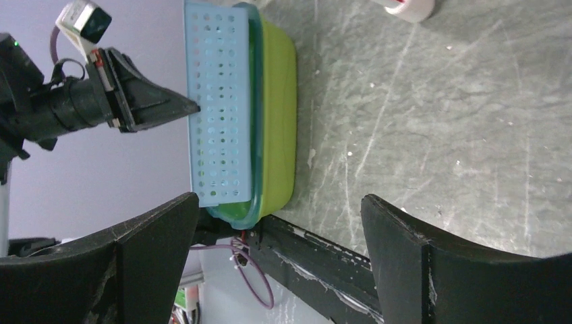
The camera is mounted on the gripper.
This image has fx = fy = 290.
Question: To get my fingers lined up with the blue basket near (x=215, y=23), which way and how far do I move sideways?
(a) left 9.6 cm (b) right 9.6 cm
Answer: a

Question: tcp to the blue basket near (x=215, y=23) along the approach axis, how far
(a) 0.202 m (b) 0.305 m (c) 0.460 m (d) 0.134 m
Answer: b

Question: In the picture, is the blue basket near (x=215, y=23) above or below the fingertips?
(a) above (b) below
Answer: a

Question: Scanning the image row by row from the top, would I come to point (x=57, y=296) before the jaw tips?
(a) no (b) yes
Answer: a

